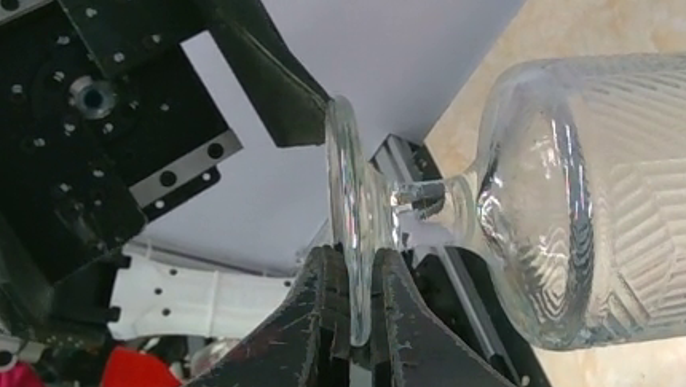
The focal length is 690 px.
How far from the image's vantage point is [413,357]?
0.087 m

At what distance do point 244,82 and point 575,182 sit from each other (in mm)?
129

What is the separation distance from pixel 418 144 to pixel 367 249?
821 mm

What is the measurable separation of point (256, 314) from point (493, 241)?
491mm

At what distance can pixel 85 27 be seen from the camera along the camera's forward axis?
235 millimetres

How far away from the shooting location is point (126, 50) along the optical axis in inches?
9.36

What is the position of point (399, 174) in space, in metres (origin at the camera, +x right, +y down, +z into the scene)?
(0.074, -0.025, 0.878)

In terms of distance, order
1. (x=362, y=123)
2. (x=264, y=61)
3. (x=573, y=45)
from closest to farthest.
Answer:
(x=264, y=61) < (x=573, y=45) < (x=362, y=123)

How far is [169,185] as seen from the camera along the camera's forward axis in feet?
0.831

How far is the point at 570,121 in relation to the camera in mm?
129

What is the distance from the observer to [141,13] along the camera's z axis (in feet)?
0.782

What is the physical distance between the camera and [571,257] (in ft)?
0.408

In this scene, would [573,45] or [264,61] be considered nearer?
[264,61]

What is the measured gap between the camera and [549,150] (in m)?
0.130

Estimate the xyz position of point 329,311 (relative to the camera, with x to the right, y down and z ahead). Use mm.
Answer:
(-2, 18, 105)

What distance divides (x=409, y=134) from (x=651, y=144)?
0.803m

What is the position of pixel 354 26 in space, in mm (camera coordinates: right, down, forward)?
(15, -197, 804)

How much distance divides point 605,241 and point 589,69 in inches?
1.54

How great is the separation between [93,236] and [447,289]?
0.528m

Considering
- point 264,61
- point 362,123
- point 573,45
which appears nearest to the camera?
point 264,61

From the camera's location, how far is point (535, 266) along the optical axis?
0.132m

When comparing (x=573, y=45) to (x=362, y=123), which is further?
(x=362, y=123)
